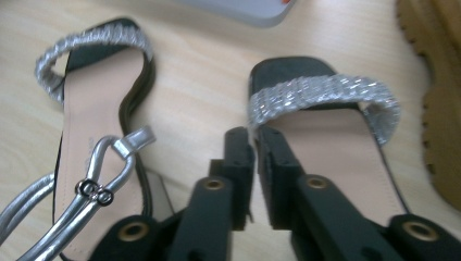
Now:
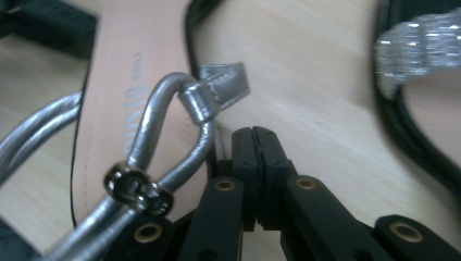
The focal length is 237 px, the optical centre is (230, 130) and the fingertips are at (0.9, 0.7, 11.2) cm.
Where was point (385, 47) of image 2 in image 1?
[253, 103]
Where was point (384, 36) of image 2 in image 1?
[252, 97]
